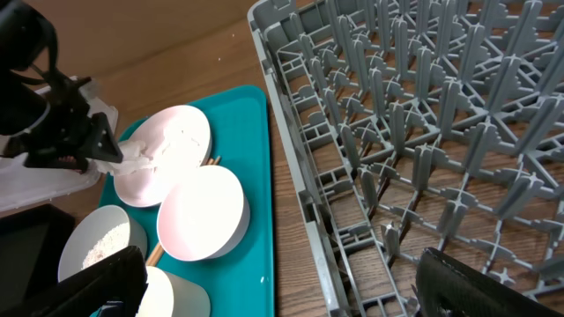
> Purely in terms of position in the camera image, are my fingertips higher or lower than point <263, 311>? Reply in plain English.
In the camera image, the fingertips appear higher than point <263, 311>.
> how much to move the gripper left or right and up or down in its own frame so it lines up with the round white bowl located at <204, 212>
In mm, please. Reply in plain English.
To center the round white bowl located at <204, 212> on the tool axis, the gripper moves 101 mm to the left and 154 mm down.
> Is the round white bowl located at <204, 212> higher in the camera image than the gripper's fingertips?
Yes.
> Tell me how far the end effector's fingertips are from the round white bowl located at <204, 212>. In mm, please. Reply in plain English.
The round white bowl located at <204, 212> is 305 mm away.
